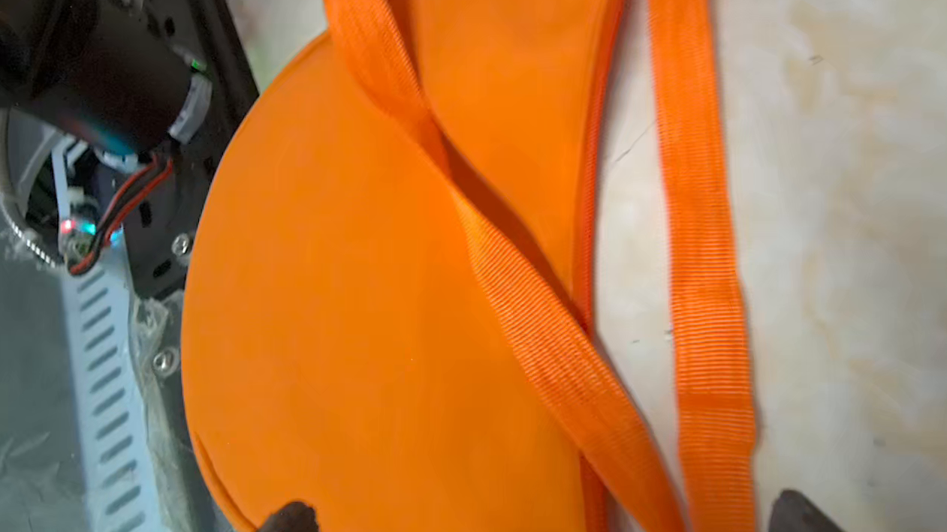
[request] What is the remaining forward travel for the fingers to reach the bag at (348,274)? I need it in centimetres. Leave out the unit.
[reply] 10.9
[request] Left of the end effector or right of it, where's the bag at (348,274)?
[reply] left
